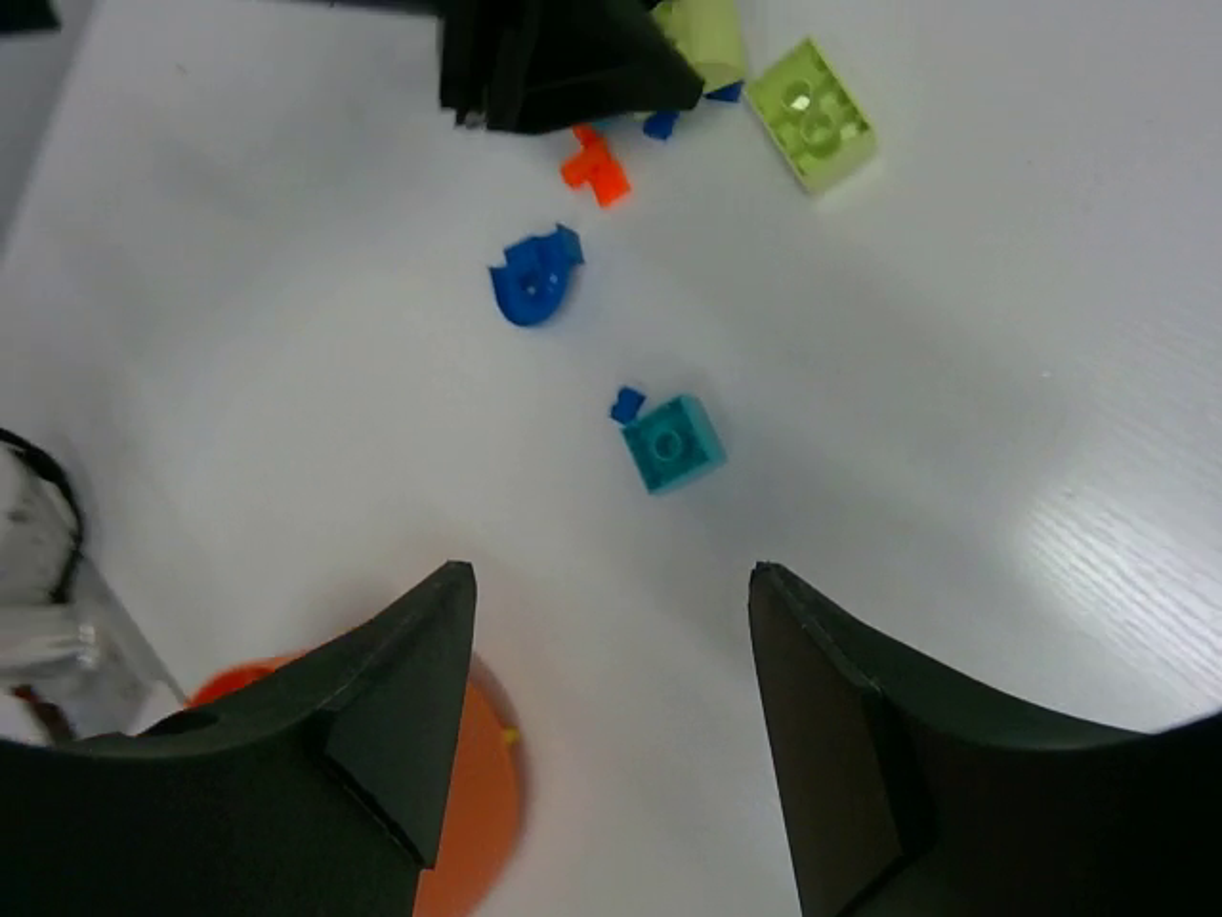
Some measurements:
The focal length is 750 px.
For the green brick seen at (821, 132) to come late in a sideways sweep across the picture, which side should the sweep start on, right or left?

Left.

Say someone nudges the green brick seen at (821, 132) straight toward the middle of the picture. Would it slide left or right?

Left.

